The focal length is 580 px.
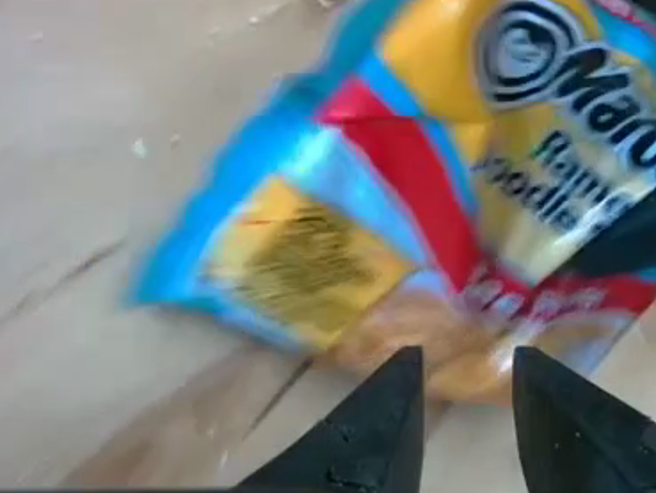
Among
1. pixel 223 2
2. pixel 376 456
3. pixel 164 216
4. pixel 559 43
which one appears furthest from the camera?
pixel 223 2

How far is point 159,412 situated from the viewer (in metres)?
0.141

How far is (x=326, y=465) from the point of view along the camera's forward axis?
6.3cm

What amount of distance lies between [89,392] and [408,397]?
0.084 metres

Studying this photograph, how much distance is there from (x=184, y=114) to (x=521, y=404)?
118 mm

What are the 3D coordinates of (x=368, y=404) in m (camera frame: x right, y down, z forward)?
(0.006, 0.022, 0.079)

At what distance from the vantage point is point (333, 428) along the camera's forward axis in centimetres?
7.2

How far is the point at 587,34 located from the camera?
10.5 cm

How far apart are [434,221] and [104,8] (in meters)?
0.106

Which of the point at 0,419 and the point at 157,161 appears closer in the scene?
the point at 0,419

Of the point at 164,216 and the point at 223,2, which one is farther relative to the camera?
the point at 223,2

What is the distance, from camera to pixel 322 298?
0.433 ft

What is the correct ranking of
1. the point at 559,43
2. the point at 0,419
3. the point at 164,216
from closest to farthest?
1. the point at 559,43
2. the point at 0,419
3. the point at 164,216

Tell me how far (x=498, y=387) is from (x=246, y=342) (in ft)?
0.219

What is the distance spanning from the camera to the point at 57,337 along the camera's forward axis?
0.136 m

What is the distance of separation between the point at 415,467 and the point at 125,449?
0.258 ft

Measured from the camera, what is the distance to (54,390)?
13.3cm

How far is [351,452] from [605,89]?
0.291 feet

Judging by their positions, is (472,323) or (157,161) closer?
(472,323)

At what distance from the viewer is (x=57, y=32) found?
0.155 m

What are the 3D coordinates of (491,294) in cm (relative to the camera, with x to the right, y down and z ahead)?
(3.9, 1.1, 13.3)

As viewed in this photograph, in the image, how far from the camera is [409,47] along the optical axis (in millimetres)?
108

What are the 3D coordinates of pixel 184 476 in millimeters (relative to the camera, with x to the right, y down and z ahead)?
(-33, 54, 139)
